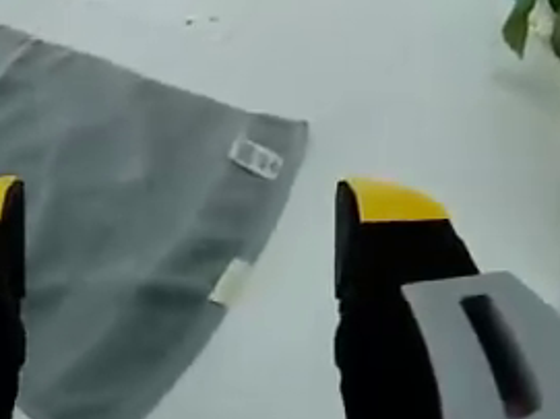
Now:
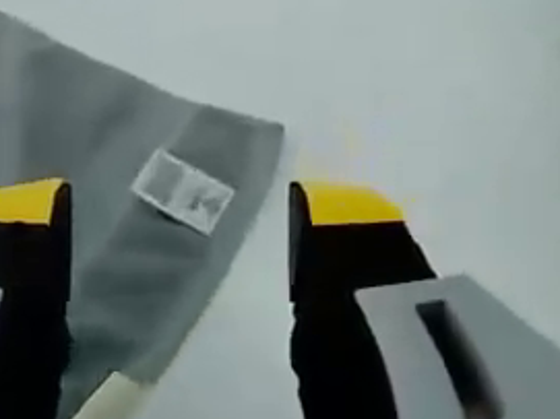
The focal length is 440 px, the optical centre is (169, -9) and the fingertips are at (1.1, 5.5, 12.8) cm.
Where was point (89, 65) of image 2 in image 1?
[175, 90]
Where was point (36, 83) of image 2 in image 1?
[145, 101]
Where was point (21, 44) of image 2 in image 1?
[123, 78]
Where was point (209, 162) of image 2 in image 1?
[267, 142]
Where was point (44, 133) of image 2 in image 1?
[159, 131]
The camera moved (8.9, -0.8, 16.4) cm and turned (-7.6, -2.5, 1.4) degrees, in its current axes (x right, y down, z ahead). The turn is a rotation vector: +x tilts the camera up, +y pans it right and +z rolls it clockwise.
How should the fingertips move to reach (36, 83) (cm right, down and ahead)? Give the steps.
In image 1: (145, 101)
Lens distortion: small
Without the rotation = (145, 101) rotated by (7.6, 2.5, -1.4) degrees = (167, 41)
Shift in x = 167 − 36 = 131 px
Pixels from centre = 167 − 169 = -2 px
Depth = (focal length × move right − pixels from centre × move ahead) ÷ shift = (440 × 8.9 − (-2) × 16.4) ÷ 131 = (3916 − (-32.8)) ÷ 131 = 3948.8 ÷ 131 = 30.1 cm
Right of the camera ≈ -9.6 cm
Down from the camera ≈ 6.7 cm
From the fingertips = (right, down, depth) − fingertips = (-9.6, 6.7, 30.1) − (1.1, 5.5, 12.8) = (-10.7, 1.2, 17.3) cm
Between the fingers? no
